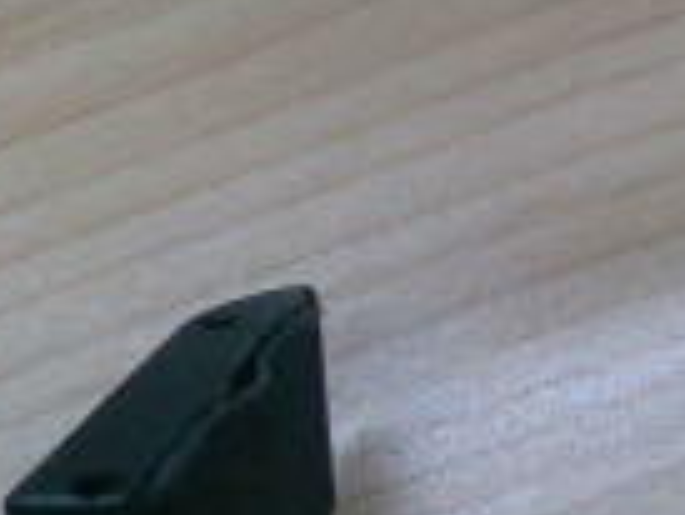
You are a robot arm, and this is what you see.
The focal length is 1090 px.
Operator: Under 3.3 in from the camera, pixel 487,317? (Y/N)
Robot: N.
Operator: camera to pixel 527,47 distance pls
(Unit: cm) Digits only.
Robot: 13.4
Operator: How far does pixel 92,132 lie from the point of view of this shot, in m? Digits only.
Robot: 0.139
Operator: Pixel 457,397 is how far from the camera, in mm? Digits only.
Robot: 112
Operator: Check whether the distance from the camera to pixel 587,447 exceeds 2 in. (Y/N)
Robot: Y.
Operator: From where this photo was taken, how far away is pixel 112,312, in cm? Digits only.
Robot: 12.5
